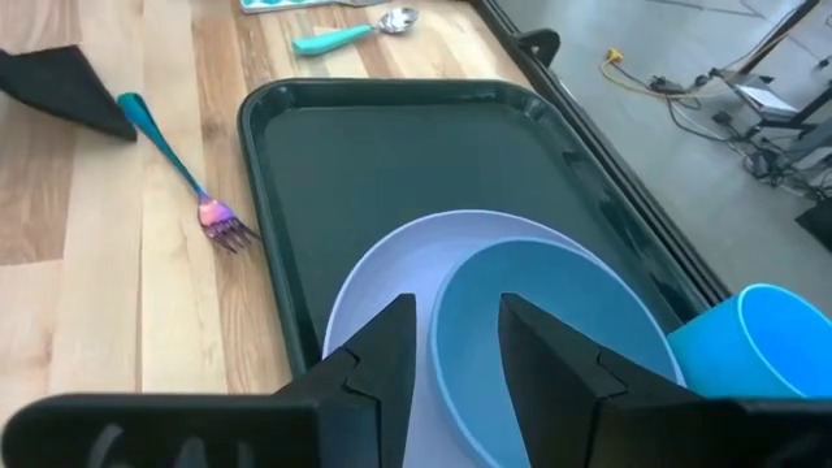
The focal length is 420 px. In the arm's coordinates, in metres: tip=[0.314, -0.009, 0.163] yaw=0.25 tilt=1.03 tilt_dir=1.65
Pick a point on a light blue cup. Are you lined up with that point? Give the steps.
Light blue cup: pixel (752, 349)
Spot straight below the gripper: (351, 446)
Gap right in the image ≈ 0.233 m
Gap up in the image ≈ 0.051 m
Image right, in the arm's axes = (cos(yaw), sin(yaw)) = (cos(0.25), sin(0.25)) = (0.969, 0.247)
Image up, in the arm's axes = (-sin(yaw), cos(yaw)) = (-0.247, 0.969)
Move = gap right × image right + gap up × image up = 0.233 × (0.969, 0.247) + 0.051 × (-0.247, 0.969) = (0.213, 0.107) m
Target = tip + move = (0.314, -0.009) + (0.213, 0.107) = (0.527, 0.098) m
Length of the move = √(0.213² + 0.107²) = 0.238 m
Lined up (within 0.02 m)? 0.238 ≥ 0.02, so no
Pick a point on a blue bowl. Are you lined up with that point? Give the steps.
Blue bowl: pixel (536, 268)
Spot straight below the gripper: (351, 446)
Gap right in the image ≈ 0.109 m
Gap up in the image ≈ 0.108 m
Image right, in the arm's axes = (cos(yaw), sin(yaw)) = (cos(0.25), sin(0.25)) = (0.969, 0.247)
Image up, in the arm's axes = (-sin(yaw), cos(yaw)) = (-0.247, 0.969)
Move = gap right × image right + gap up × image up = 0.109 × (0.969, 0.247) + 0.108 × (-0.247, 0.969) = (0.079, 0.132) m
Target = tip + move = (0.314, -0.009) + (0.079, 0.132) = (0.393, 0.123) m
Length of the move = √(0.079² + 0.132²) = 0.154 m
Lined up (within 0.02 m)? 0.154 ≥ 0.02, so no
